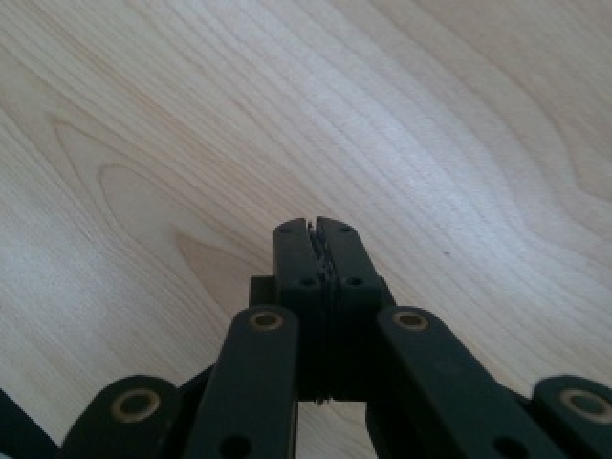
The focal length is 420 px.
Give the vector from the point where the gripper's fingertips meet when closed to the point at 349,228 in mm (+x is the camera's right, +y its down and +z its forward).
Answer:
(11, -7, 7)

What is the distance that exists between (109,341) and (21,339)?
0.039 metres

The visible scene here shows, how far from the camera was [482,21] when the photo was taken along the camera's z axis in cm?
16.5

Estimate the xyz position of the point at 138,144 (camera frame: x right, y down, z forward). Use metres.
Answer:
(-0.068, -0.035, 0.165)

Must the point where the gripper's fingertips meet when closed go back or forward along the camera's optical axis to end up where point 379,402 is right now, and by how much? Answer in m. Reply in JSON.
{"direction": "back", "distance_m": 0.038}

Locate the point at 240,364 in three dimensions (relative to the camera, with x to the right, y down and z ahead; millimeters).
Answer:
(-10, 20, 60)

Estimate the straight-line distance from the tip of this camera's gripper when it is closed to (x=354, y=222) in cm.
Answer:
5.8

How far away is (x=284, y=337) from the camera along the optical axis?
6.8cm

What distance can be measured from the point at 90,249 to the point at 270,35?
114mm

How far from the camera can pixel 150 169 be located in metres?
0.165

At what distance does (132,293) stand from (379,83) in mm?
131

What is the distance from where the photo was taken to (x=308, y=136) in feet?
0.543

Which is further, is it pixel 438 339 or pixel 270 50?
pixel 270 50

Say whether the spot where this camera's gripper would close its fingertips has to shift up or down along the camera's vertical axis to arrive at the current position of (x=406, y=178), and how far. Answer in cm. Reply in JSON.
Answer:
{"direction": "up", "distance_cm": 2.6}

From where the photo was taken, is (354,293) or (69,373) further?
(69,373)

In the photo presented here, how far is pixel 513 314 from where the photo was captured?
168 mm

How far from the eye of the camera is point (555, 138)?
16.6 centimetres

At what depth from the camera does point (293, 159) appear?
166 millimetres

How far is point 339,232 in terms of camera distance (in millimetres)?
116

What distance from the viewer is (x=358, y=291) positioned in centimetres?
8.2

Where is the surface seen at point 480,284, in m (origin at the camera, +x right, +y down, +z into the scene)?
(0.068, 0.021, 0.168)

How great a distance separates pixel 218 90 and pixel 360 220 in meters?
0.077

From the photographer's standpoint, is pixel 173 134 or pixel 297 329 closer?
pixel 297 329

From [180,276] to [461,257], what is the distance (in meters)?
0.112

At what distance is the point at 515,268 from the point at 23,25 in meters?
0.222
